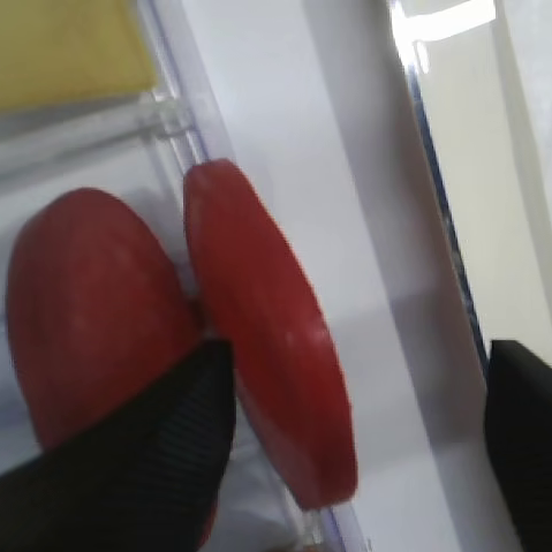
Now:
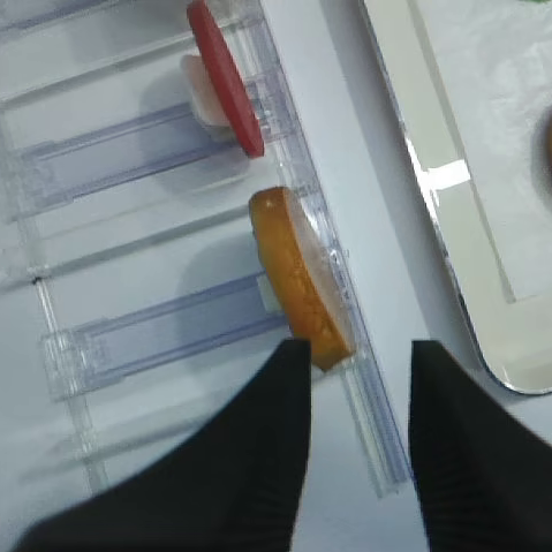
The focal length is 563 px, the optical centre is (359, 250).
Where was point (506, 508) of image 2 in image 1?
on the gripper
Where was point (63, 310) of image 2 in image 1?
out of view
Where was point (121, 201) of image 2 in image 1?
out of view
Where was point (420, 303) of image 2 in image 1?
out of view
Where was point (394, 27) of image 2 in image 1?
[477, 159]
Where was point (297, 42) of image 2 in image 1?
[279, 175]
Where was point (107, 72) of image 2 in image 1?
out of view
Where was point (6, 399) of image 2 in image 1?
out of view
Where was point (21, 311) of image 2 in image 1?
out of view
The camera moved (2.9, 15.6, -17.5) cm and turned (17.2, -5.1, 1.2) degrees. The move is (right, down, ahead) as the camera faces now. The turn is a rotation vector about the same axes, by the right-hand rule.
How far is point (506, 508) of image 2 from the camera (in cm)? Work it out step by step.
Same point in image 1: it moves with the camera, so can't triangulate
Depth by eye ≈ 6.0 cm
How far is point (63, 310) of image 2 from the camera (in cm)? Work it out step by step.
Same point in image 1: out of view, so can't triangulate
Depth by eye ≈ 33.7 cm
